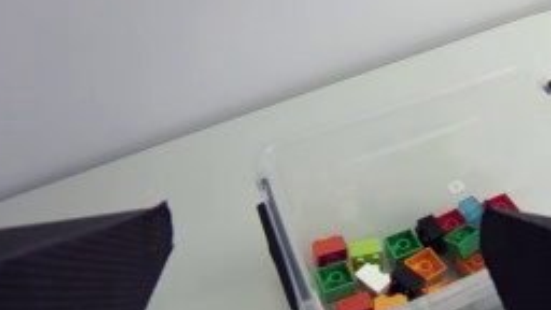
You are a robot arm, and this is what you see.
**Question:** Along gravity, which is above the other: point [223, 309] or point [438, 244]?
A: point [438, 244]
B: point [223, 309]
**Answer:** A

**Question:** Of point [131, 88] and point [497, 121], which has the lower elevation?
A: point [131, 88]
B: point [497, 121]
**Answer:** A

